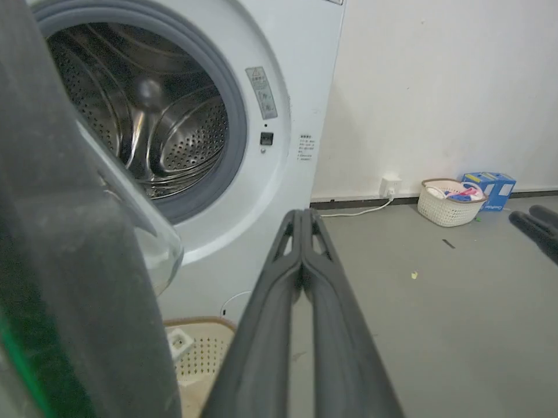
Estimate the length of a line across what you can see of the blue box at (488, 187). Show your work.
Actual span: about 21.5 cm
Edge pixels: (488, 172), (488, 211)
Apparent span = 211 - 172 = 39 px
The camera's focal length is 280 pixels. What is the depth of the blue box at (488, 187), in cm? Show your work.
Depth = focal length * actual span / apparent span = 280 * 21.5 / 39 = 154.4 cm
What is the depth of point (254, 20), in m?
0.38
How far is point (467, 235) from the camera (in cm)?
127.7
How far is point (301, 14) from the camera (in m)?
0.39
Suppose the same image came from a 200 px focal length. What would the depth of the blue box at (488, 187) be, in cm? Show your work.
Depth = focal length * actual span / apparent span = 200 * 21.5 / 39 = 110.3 cm
